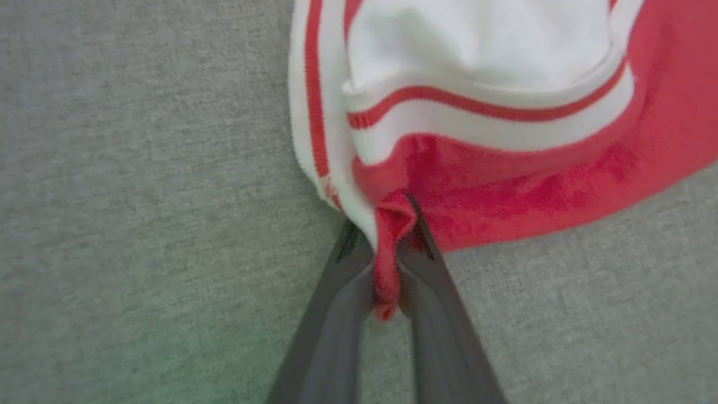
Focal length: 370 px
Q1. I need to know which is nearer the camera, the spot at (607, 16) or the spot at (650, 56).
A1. the spot at (607, 16)

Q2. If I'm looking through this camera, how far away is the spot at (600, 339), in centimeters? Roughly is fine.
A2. 10 centimeters

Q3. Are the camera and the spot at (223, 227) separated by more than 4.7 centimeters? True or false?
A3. true

